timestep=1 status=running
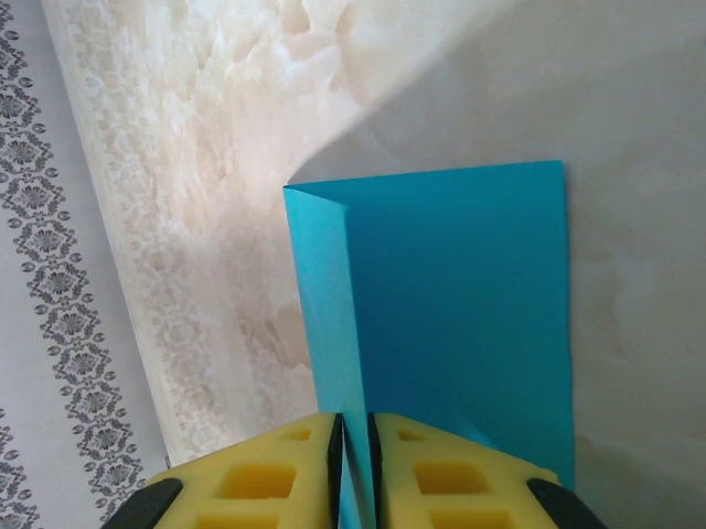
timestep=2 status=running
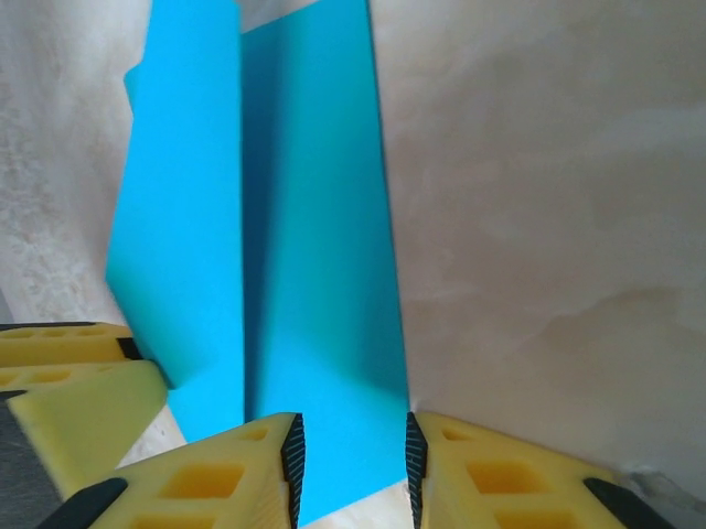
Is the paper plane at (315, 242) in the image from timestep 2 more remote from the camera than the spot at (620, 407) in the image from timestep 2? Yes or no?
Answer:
Yes.
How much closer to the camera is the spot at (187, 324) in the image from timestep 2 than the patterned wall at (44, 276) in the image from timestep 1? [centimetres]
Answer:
45.7 cm.
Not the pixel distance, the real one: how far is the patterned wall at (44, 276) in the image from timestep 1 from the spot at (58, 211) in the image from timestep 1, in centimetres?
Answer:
Roughly 8.9 cm.
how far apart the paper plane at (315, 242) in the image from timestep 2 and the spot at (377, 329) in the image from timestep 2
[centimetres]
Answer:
Roughly 2.3 cm.
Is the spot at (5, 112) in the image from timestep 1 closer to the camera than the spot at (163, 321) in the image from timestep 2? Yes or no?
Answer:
No.
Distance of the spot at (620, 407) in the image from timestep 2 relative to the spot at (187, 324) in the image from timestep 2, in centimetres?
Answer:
Roughly 10.8 cm.
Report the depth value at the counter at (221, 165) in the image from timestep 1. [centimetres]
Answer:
Roughly 18.6 cm.
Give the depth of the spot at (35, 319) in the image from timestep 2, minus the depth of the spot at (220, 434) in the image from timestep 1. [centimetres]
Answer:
8.9 cm.
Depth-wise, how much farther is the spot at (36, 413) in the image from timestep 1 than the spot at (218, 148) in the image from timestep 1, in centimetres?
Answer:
Roughly 39.8 cm.
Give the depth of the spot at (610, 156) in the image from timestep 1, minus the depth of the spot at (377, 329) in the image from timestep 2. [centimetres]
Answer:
-2.8 cm.
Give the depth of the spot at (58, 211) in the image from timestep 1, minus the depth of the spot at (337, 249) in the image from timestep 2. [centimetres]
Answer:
49.8 cm.
